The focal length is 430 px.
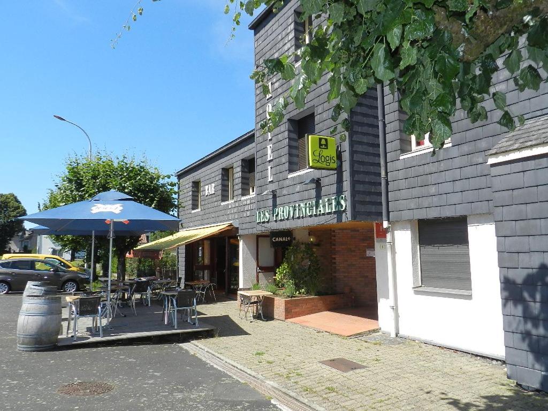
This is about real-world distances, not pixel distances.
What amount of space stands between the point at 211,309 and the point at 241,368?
7.08 meters

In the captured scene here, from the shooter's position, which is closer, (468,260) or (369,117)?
(468,260)

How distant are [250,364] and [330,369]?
1358 mm

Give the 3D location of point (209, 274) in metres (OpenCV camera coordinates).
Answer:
(-2.94, 3.13, 19.61)

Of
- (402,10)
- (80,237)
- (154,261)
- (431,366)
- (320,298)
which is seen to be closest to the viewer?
(402,10)

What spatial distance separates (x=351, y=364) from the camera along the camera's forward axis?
7148mm

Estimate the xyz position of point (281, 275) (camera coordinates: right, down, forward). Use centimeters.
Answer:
(23, 204, 1259)

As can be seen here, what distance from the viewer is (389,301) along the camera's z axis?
9.23 m

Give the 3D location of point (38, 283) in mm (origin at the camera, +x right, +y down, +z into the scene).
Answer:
(-4690, 1553, 8586)

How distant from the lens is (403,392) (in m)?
5.71

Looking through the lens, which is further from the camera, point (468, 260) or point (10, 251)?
point (10, 251)

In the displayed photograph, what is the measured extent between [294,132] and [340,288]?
4736 millimetres

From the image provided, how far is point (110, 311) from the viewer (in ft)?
31.7

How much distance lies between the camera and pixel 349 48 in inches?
163

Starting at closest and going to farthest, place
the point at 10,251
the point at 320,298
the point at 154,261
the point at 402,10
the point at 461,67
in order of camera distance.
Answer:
1. the point at 402,10
2. the point at 461,67
3. the point at 320,298
4. the point at 154,261
5. the point at 10,251

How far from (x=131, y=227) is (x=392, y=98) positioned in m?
7.59

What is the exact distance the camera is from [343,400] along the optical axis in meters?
5.50

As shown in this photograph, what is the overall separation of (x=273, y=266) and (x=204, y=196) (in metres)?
5.41

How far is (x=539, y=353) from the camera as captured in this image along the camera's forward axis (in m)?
5.57

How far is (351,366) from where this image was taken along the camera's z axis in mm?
7020

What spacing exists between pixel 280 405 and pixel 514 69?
14.6 feet

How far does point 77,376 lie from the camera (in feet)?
21.0

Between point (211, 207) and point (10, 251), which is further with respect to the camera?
point (10, 251)
